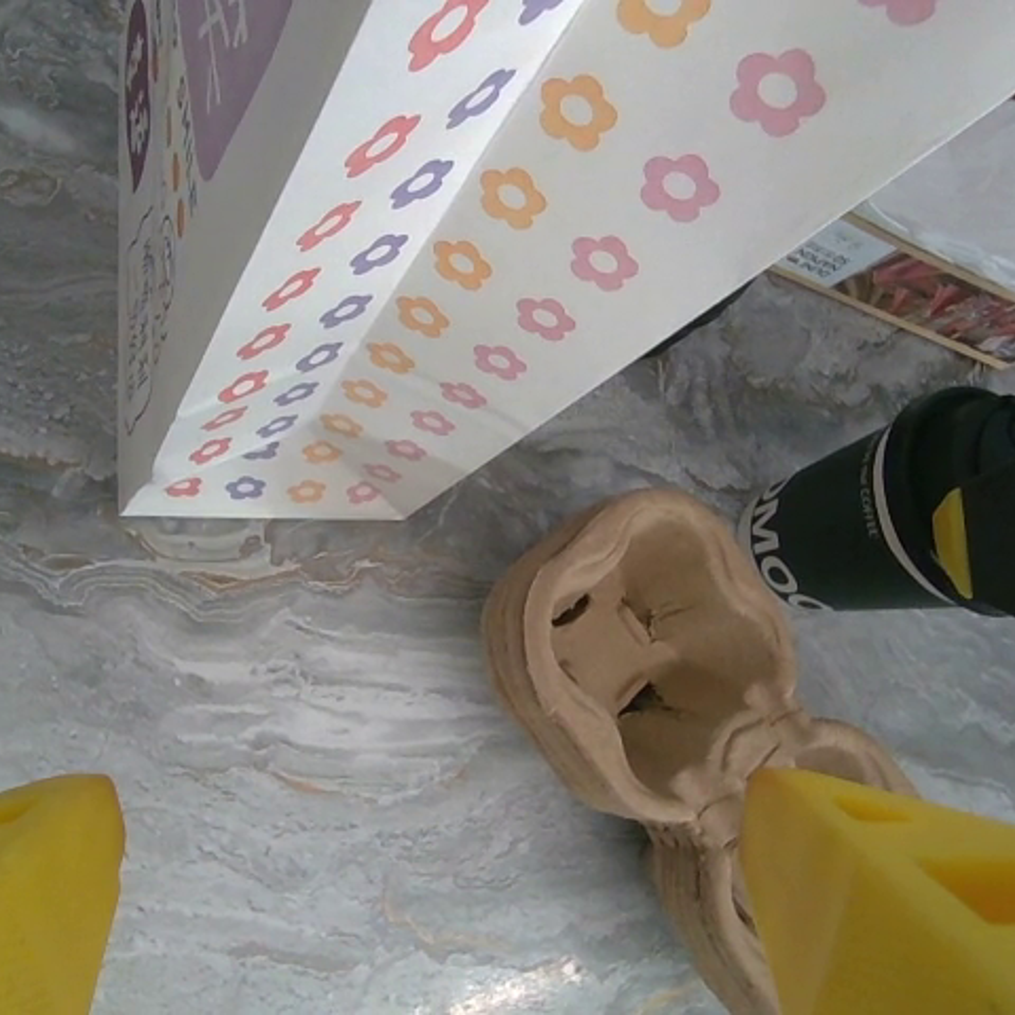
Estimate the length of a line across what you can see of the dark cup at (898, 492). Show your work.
Actual size ≈ 7.9 cm
Opposite edges: (897, 608), (900, 416)
Size in pixels = √((900 − 897)² + (608 − 416)²) = 192 px
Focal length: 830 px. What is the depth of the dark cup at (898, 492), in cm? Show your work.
Distance = focal length × actual size / size in pixels = 830 × 7.9 / 192 = 34.2 cm
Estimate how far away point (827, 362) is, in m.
0.461
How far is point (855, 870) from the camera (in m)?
0.070
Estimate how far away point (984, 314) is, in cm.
46.1
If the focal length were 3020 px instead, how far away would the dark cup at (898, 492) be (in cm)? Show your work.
Distance = focal length × actual size / size in pixels = 3020 × 7.9 / 192 = 124.3 cm
